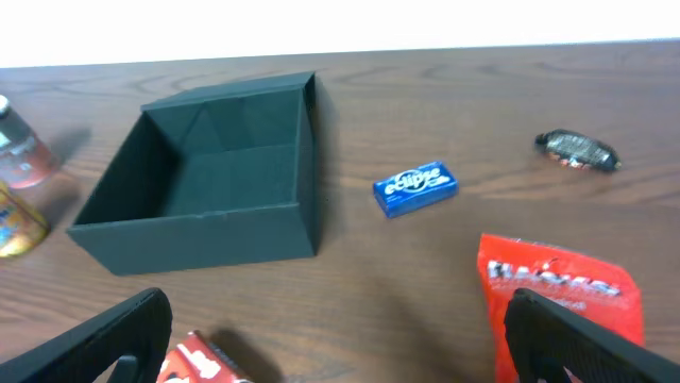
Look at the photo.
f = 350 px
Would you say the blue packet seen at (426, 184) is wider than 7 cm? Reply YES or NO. NO.
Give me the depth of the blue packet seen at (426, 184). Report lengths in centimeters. The blue packet seen at (426, 184) has a depth from the camera of 34.4 cm.
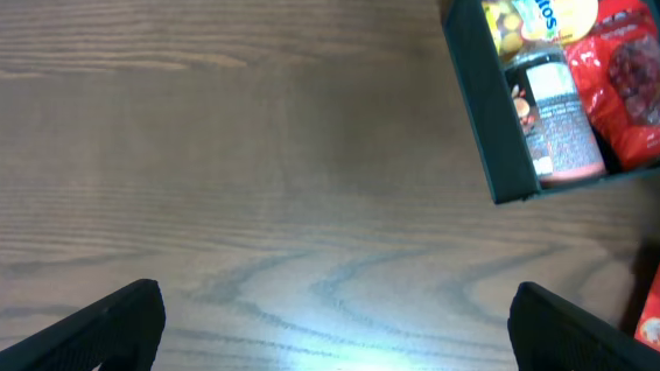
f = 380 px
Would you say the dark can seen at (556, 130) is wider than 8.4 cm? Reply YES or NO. NO.
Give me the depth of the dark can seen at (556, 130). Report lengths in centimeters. The dark can seen at (556, 130) has a depth from the camera of 27.0 cm.
